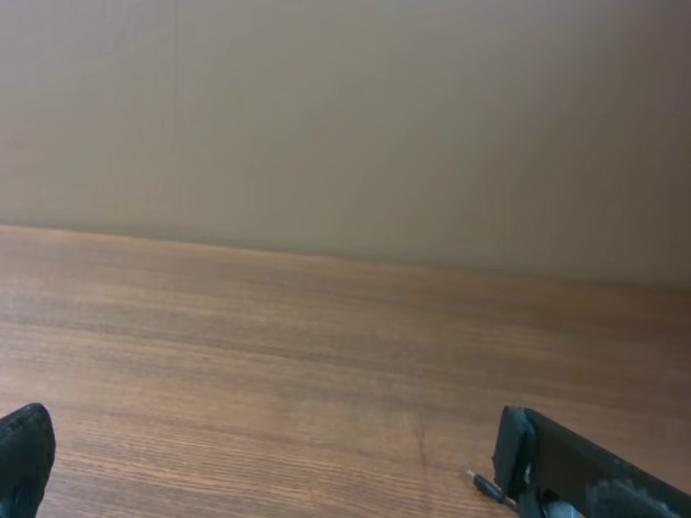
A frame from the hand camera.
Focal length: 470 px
The gripper should point straight at the small plug seen at (481, 487). How far must it move in each in-plane direction?
[A] 13 cm to the right; 20 cm up [B] 13 cm to the left; 20 cm down [C] 13 cm to the left; 20 cm up [D] 13 cm to the right; 20 cm down
[D]
Along the tool's pointing axis, how far past the tip is the small plug seen at (481, 487)?
[A] 111 cm [B] 15 cm [C] 57 cm [D] 29 cm
[B]
